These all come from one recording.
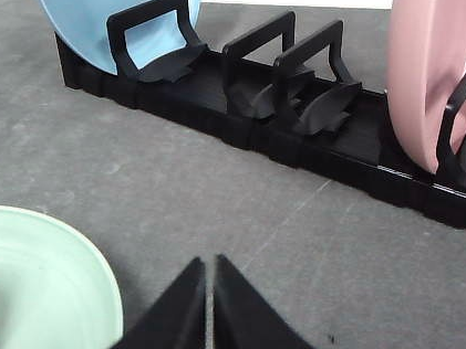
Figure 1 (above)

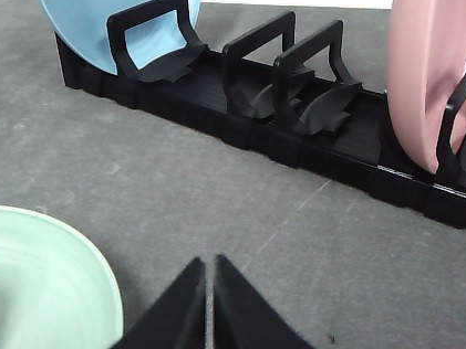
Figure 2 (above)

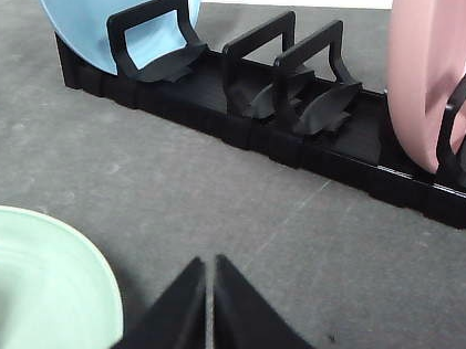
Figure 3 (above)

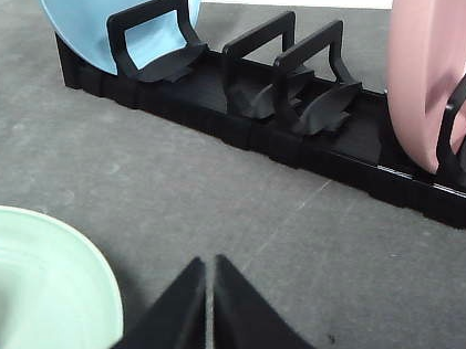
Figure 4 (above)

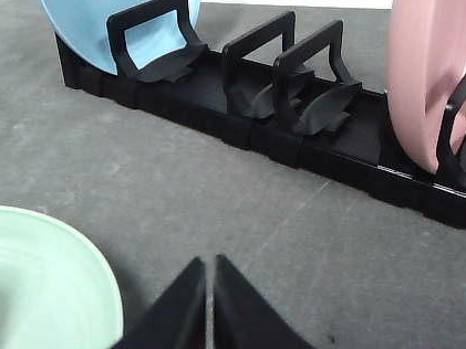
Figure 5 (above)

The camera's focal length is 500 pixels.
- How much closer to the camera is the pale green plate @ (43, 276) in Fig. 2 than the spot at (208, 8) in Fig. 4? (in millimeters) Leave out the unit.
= 411
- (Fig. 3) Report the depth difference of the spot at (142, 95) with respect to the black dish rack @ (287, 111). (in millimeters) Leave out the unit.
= 68
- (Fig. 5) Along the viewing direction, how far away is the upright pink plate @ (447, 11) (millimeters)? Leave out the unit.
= 354
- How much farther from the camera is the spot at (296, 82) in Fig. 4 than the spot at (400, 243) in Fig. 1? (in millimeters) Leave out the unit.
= 117
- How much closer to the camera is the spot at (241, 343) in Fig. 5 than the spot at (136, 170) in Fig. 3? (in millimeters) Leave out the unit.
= 282
